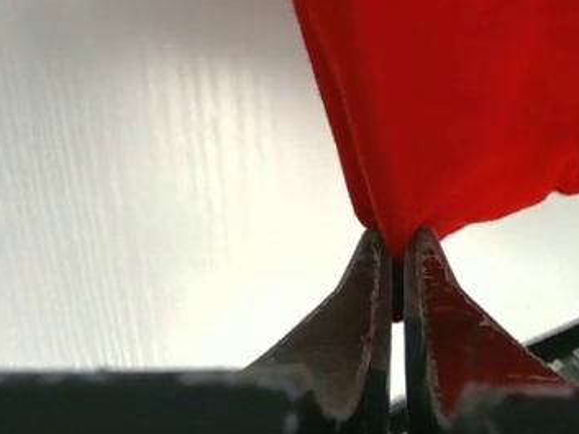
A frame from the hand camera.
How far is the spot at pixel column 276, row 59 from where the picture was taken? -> 21.4 centimetres.
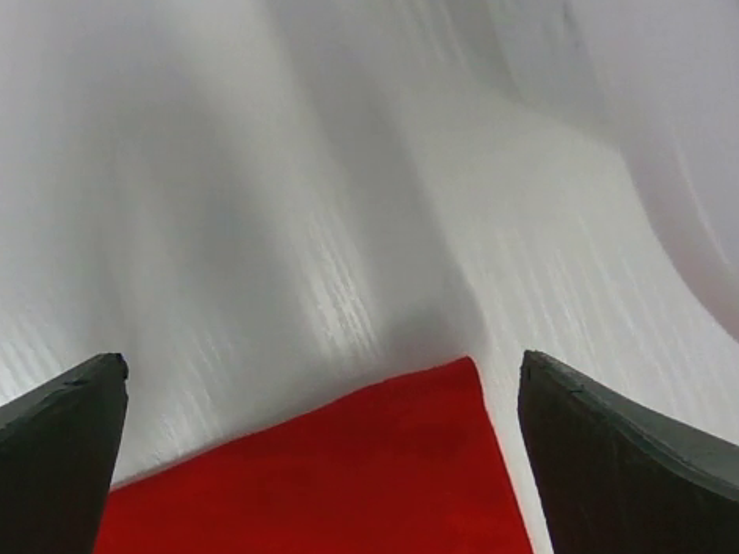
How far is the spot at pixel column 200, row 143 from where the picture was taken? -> 15.4 centimetres.
